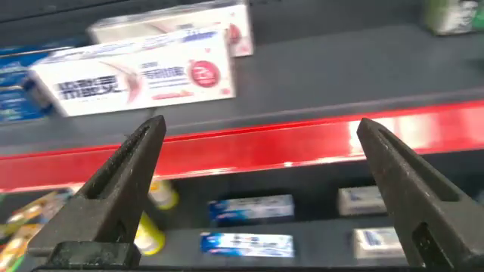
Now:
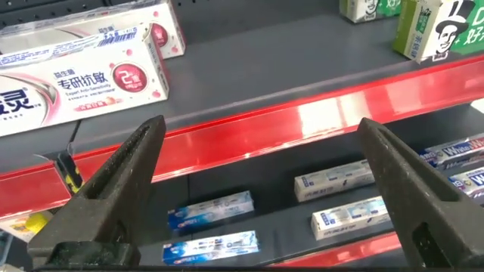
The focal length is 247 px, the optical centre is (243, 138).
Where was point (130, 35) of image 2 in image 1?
[211, 34]
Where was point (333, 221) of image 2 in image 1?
[378, 243]
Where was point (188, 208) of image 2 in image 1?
[229, 201]
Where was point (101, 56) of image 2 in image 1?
[184, 52]
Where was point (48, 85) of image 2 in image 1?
[136, 74]
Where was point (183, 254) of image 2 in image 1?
[219, 244]
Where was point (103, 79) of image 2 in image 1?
[182, 73]
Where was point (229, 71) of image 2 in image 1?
[297, 76]
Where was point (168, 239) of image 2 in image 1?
[206, 227]
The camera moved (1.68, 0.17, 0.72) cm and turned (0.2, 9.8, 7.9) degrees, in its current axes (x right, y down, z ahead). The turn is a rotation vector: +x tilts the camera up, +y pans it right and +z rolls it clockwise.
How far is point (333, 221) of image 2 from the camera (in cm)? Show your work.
Match in image 1: (378, 243)
Lens distortion: small
Without the rotation = (378, 243) rotated by (-0.2, -9.8, -7.9) degrees = (339, 221)
Disparity in x = 339 - 333 = 6 px, too small to triangulate
Depth ≈ 50.4 cm
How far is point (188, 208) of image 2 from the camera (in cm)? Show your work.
Match in image 1: (229, 201)
Lens distortion: small
Without the rotation = (229, 201) rotated by (-0.2, -9.8, -7.9) degrees = (195, 208)
Disparity in x = 195 - 188 = 7 px, too small to triangulate
Depth ≈ 57.3 cm
